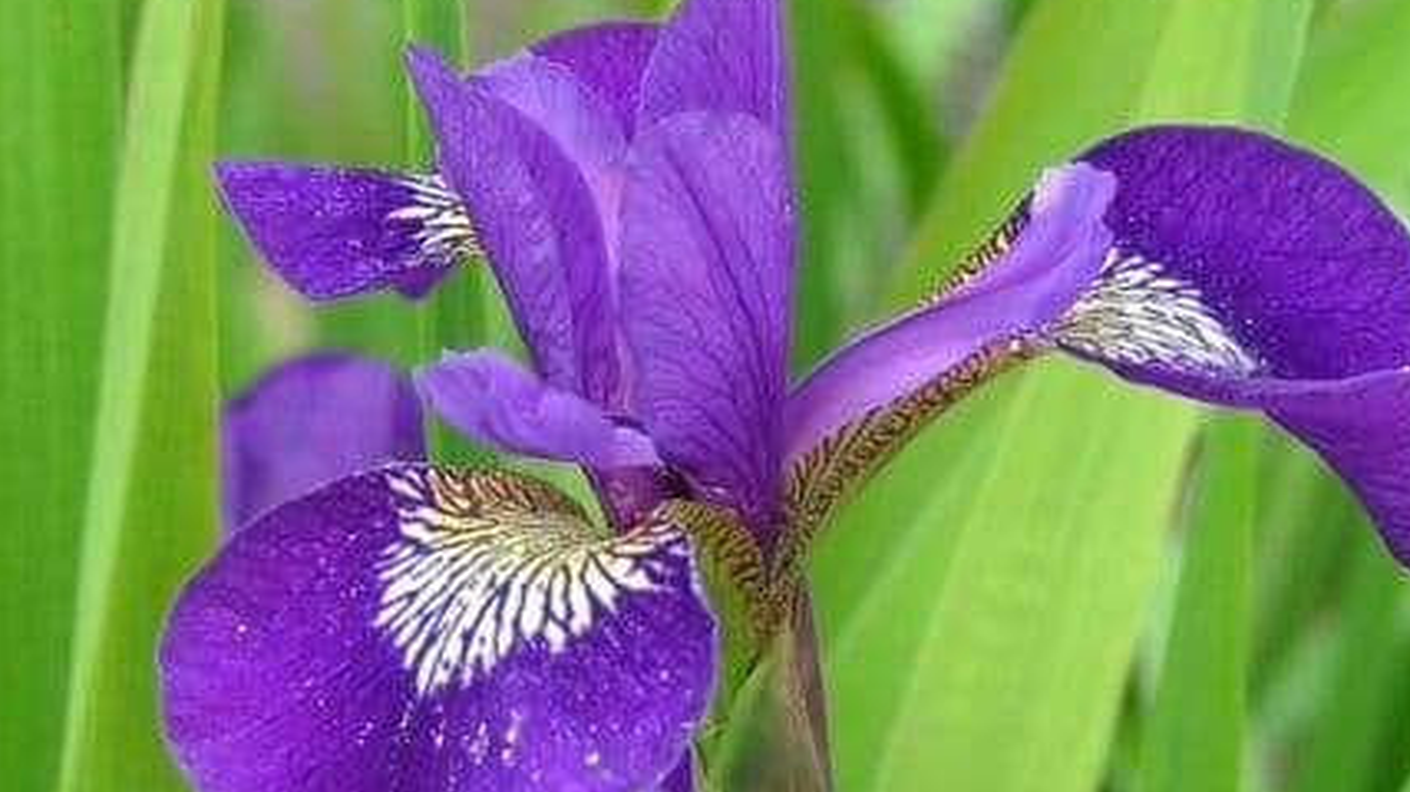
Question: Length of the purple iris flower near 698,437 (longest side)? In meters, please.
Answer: close to 0.082 meters

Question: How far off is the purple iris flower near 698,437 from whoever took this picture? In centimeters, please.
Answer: I'd say 32.9 centimeters.

